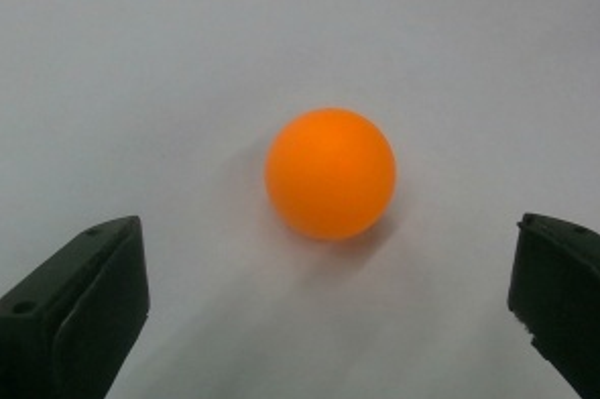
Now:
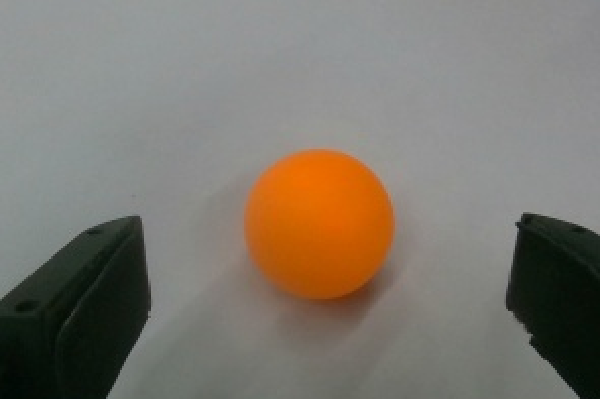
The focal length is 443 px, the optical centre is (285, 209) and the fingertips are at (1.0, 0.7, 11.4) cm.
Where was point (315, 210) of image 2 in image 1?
[328, 158]
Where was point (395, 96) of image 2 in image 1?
[398, 76]
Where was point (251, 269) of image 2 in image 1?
[269, 216]
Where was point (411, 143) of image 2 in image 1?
[413, 116]
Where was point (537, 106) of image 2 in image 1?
[531, 88]
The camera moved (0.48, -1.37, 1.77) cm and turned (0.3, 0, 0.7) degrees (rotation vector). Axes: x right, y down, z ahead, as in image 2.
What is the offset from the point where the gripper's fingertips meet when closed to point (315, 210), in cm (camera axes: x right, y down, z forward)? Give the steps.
Match in image 1: (328, 158)
Lens distortion: small
With the camera's turn undone = (328, 158) rotated by (-0.3, 0, -0.7) degrees = (327, 160)
Parallax in y = 160 - 210 = -50 px
Pixels from centre = 160 - 209 = -49 px
Depth = (focal length · move down - pixels from centre · move ahead) / parallax = (443 · (-1.37) - (-49) · 1.77) / (-50) = (-606.91 - (-86.73)) / (-50) = -520.18 / (-50) = 10.4 cm
Right of the camera = (x - centre x) · depth / focal length = (315 - 285) · 10.4 / 443 = 0.7 cm
Down from the camera = (y - centre y) · depth / focal length = (210 - 209) · 10.4 / 443 = 0.0 cm
Offset = (right, down, depth) - fingertips = (0.7, 0.0, 10.4) - (1.0, 0.7, 11.4) = (-0.3, -0.7, -1.0) cm
Is that point where the fingertips would close? yes
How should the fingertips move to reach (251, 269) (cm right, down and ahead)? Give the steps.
Match in image 1: (269, 216)
Lens distortion: small
With the camera's turn undone = (269, 216) rotated by (-0.3, 0, -0.7) degrees = (269, 219)
Parallax in y = 219 - 269 = -50 px
Pixels from centre = 219 - 209 = 10 px
Depth = (focal length · move down - pixels from centre · move ahead) / parallax = (443 · (-1.37) - 10 · 1.77) / (-50) = (-606.91 - 17.7) / (-50) = -624.61 / (-50) = 12.5 cm
Right of the camera = (x - centre x) · depth / focal length = (251 - 285) · 12.5 / 443 = -1.0 cm
Down from the camera = (y - centre y) · depth / focal length = (269 - 209) · 12.5 / 443 = 1.7 cm
Offset = (right, down, depth) - fingertips = (-1.0, 1.7, 12.5) - (1.0, 0.7, 11.4) = (-2.0, 1.0, 1.1) cm
Is that point where the fingertips would close? maybe
